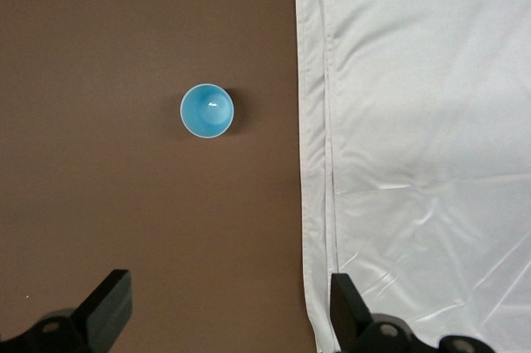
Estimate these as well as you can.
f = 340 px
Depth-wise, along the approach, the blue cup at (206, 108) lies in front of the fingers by 40.6 centimetres.
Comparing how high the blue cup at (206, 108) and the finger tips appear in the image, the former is higher.
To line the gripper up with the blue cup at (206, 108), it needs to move 6.6 centimetres left.
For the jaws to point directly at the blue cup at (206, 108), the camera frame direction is up.
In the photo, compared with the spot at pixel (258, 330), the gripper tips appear higher.
